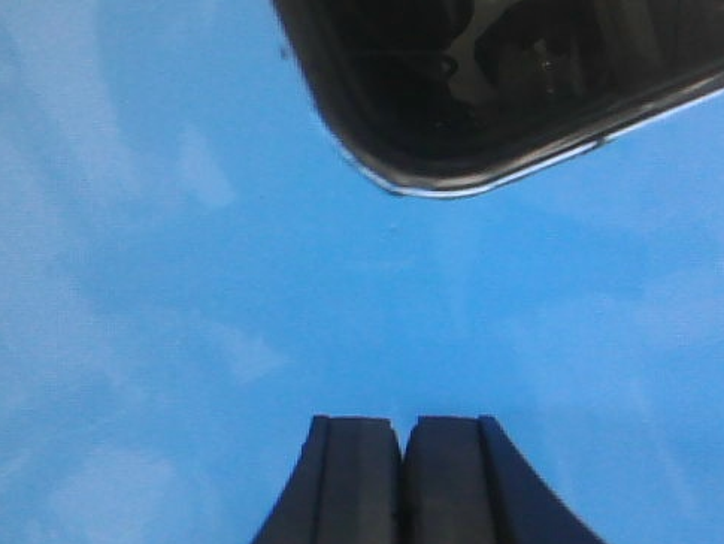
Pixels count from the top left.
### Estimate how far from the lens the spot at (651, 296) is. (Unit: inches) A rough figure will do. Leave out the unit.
8

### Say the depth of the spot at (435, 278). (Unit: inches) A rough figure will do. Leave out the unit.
8

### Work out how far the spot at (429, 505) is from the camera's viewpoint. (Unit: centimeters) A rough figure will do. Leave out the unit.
9

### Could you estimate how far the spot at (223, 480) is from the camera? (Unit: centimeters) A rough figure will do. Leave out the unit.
22

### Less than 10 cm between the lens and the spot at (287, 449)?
No.

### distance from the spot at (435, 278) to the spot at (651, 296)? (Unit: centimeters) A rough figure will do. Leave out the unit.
6

